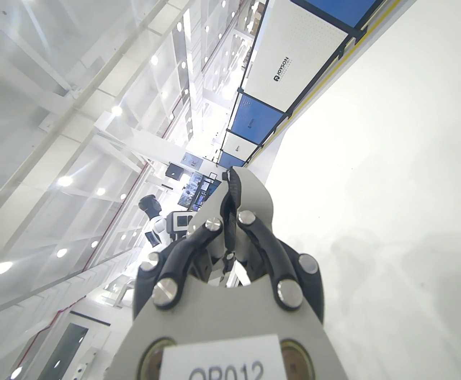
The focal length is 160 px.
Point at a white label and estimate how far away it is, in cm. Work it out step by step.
Location: (255, 358)
Endpoints: (162, 357), (282, 357)
Apparent size = 282 - 162 = 120 px
True size ≈ 3.4 cm
Depth = focal length · true size / apparent size = 160 · 3.4 / 120 = 4.5 cm
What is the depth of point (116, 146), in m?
3.704
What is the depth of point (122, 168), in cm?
434.5
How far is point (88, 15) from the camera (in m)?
2.609
